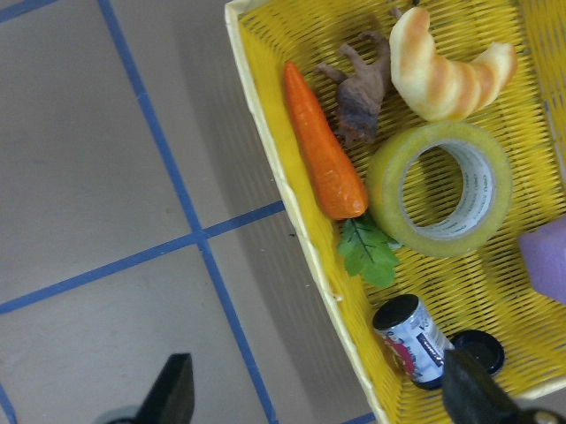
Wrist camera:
The point at [499, 36] is at a depth of 36.7 centimeters.
Measured from the camera, the farther of the point at [500, 48] and the point at [166, 395] is the point at [500, 48].
Between the point at [366, 346] and the point at [234, 362], the nearer to the camera turns out to be the point at [366, 346].
The point at [83, 274] has a depth from the camera of 38.5 centimeters.
As far as I can tell, the point at [67, 19] is 35.0 centimeters from the camera.
The estimated distance from the point at [83, 274] to the point at [166, 395] is 31.1 centimeters.
